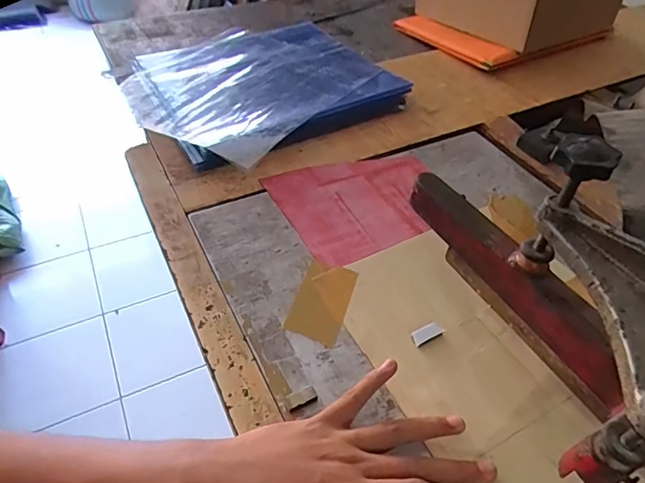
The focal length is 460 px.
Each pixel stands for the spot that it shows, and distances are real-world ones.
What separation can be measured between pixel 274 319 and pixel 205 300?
0.223 feet

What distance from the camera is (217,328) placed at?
0.401m

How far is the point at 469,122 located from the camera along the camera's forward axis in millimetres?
676

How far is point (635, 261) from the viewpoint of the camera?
26.7 cm

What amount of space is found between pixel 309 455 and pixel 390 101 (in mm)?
489

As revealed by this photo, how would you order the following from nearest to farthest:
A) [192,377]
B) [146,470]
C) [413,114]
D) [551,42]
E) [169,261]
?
[146,470], [169,261], [413,114], [551,42], [192,377]

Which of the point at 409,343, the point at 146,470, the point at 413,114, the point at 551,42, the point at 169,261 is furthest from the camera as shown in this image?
the point at 551,42

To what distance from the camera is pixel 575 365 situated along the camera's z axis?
0.318m

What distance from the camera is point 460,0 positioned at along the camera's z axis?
83.4cm

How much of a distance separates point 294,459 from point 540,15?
2.475 ft

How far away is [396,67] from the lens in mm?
729

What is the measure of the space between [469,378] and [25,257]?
168.7 centimetres

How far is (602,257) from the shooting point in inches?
11.10

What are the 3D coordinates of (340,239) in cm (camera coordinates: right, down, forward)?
(1.9, -0.2, 46.9)

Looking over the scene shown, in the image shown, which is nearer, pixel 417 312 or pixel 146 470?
pixel 146 470

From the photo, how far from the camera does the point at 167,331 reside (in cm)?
133.6

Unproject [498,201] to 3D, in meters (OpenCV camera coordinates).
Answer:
(0.205, -0.047, 0.539)

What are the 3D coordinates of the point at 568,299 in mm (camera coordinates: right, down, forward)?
(169, 40, 318)

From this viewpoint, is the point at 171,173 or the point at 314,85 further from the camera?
the point at 314,85

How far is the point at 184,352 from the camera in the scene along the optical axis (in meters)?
1.324

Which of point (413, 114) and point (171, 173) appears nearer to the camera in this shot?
point (171, 173)

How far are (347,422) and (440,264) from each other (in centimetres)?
18.9

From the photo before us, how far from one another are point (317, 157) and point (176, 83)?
238mm
